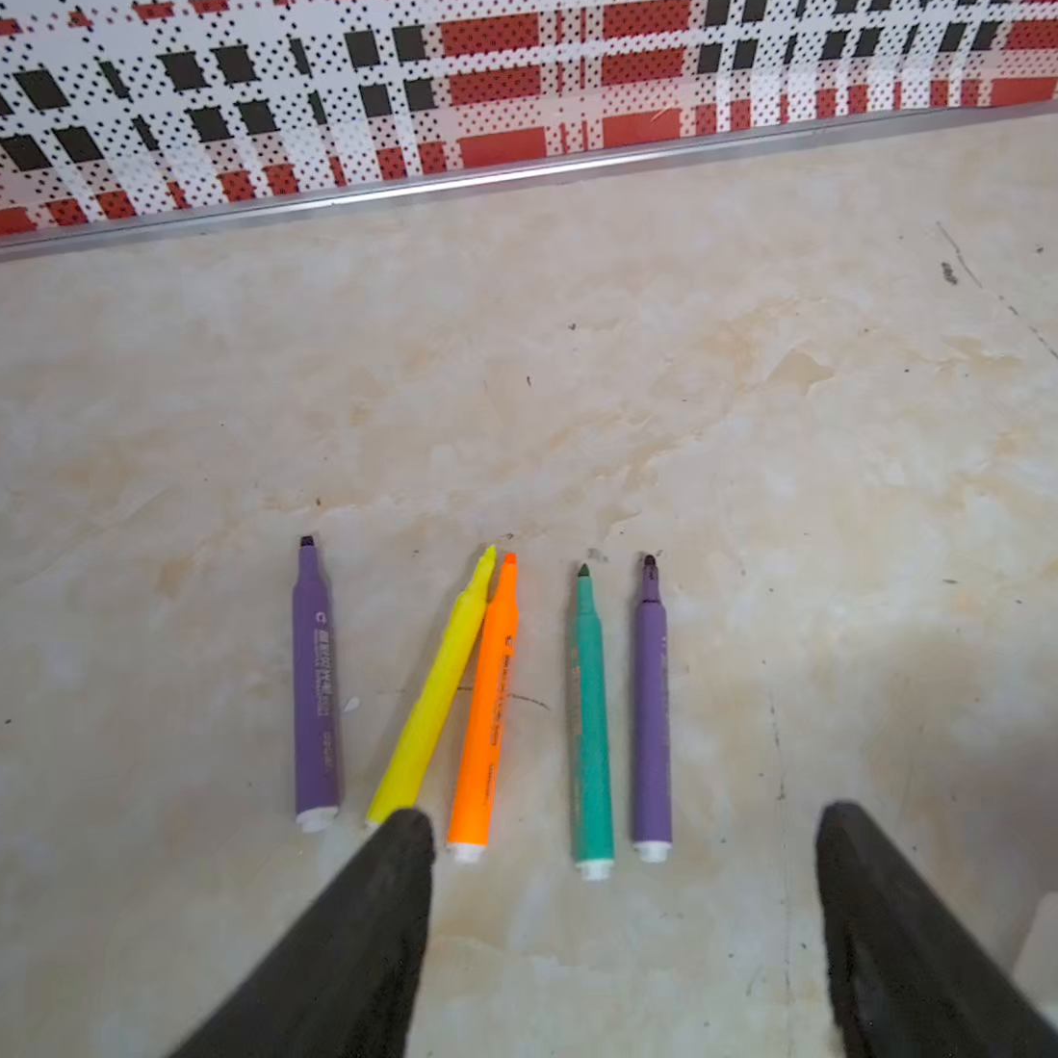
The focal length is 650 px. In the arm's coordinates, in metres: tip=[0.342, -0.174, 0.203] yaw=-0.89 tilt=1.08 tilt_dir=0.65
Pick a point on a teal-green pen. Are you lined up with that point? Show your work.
Teal-green pen: at (595, 843)
Going straight down, the gripper lands at: (596, 912)
Error right in the picture ~ -0.001 m
Error up in the picture ~ 0.020 m
Picture right, in the arm's axes = (cos(yaw), sin(yaw)) = (cos(-0.89), sin(-0.89)) = (0.629, -0.777)
Picture up, in the arm's axes = (-sin(yaw), cos(yaw)) = (0.777, 0.629)
Move = error right * picture right + error up * picture up = -0.001 * (0.629, -0.777) + 0.020 * (0.777, 0.629) = (0.015, 0.013) m
Goal = tip + move = (0.342, -0.174) + (0.015, 0.013) = (0.357, -0.161) m
Distance to move = sqrt(0.015**2 + 0.013**2) = 0.01985 m
Lined up (within 0.02 m)? 0.01985 < 0.02, so yes
